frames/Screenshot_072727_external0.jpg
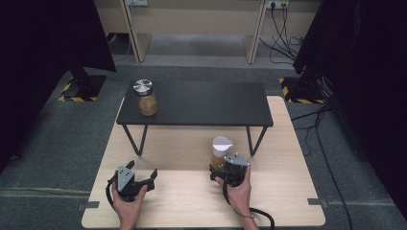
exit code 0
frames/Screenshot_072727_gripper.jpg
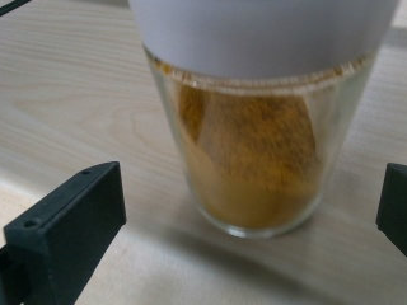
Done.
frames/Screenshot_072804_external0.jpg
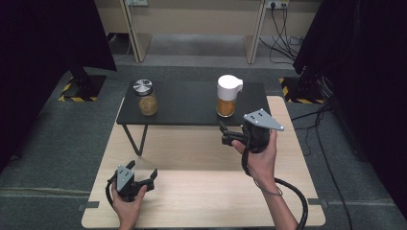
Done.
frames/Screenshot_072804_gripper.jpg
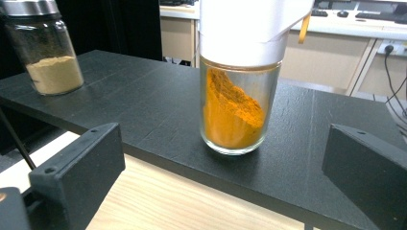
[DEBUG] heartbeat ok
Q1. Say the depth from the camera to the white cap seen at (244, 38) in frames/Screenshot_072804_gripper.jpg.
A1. 134 mm.

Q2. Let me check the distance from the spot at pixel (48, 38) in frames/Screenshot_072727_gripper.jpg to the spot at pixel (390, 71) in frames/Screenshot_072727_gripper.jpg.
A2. 326 mm.

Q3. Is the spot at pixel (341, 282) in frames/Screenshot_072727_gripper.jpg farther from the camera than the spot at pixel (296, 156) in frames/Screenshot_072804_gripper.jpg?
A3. No.

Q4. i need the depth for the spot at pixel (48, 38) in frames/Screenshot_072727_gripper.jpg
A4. 301 mm.

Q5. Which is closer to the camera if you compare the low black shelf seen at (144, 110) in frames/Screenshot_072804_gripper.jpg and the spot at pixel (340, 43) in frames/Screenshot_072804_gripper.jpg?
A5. The low black shelf seen at (144, 110) in frames/Screenshot_072804_gripper.jpg.

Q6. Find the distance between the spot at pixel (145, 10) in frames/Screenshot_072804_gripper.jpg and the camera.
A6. 1264 mm.

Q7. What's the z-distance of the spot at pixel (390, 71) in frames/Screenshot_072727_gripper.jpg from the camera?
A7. 203 mm.

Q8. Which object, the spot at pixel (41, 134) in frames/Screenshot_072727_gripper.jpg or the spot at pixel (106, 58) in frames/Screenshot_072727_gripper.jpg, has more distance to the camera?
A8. The spot at pixel (106, 58) in frames/Screenshot_072727_gripper.jpg.

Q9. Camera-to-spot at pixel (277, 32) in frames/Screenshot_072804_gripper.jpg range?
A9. 134 mm.

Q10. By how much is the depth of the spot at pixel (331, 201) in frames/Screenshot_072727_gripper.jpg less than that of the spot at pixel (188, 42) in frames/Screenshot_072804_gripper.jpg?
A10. 1710 mm.

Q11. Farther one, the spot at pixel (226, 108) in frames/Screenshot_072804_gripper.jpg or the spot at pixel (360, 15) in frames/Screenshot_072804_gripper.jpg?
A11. The spot at pixel (360, 15) in frames/Screenshot_072804_gripper.jpg.

